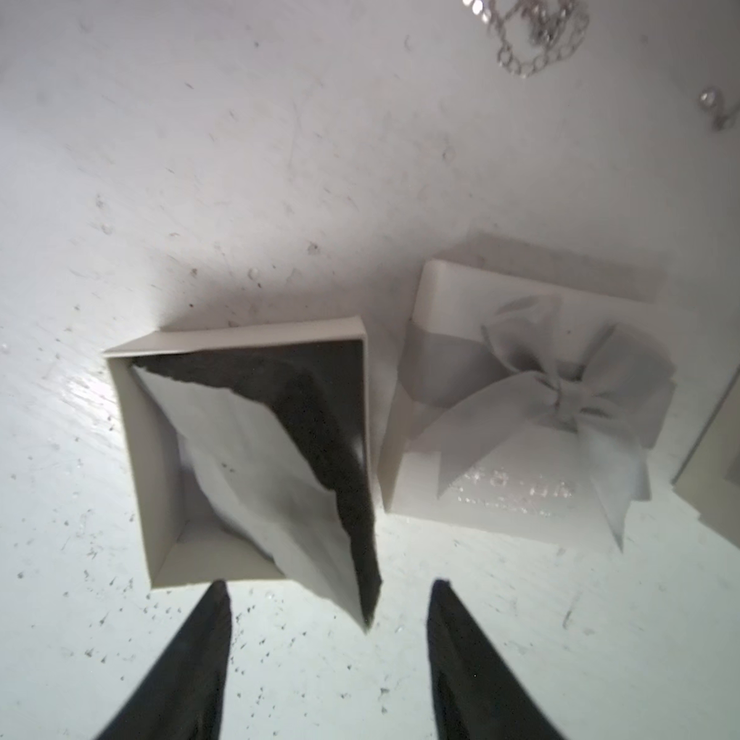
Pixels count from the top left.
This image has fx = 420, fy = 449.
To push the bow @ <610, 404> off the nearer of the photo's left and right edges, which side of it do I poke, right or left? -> Left
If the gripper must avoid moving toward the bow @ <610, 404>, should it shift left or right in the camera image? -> Left
